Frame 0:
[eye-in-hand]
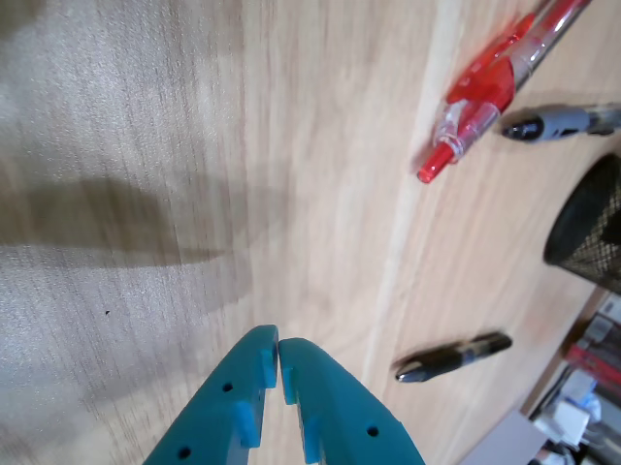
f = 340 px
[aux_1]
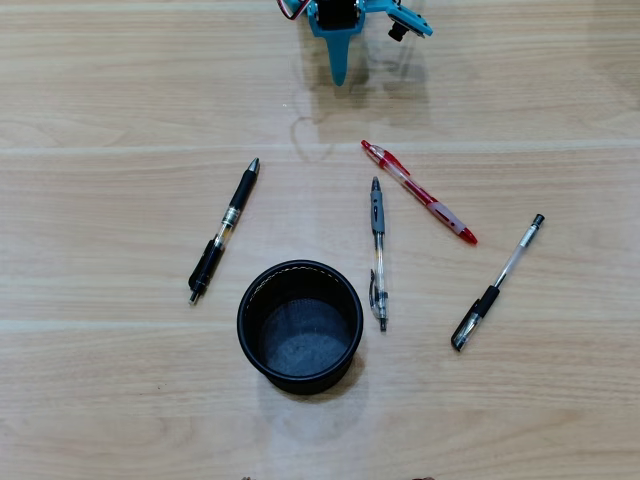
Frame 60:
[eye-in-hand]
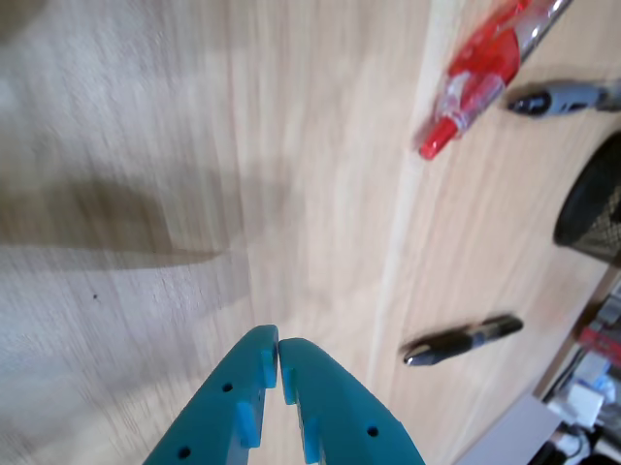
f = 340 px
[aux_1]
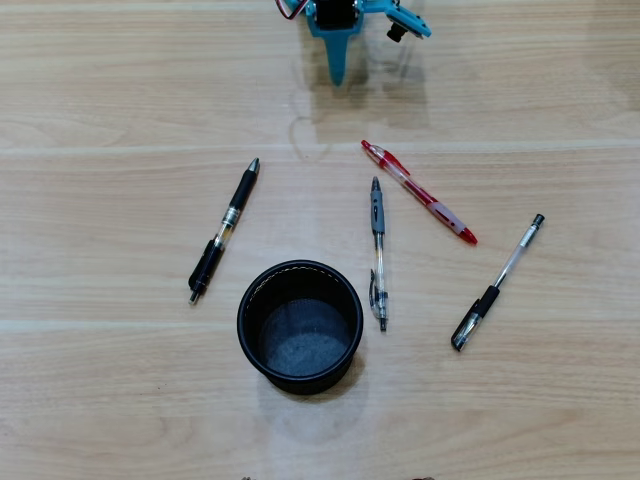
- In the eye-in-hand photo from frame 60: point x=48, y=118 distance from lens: 9.8 centimeters
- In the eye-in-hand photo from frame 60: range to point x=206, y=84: 11.3 centimeters
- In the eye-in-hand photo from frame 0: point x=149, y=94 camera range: 10.5 centimeters
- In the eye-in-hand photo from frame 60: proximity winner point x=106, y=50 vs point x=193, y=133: point x=106, y=50
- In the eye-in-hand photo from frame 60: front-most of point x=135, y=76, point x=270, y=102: point x=135, y=76
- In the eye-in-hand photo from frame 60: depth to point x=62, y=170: 10.5 centimeters
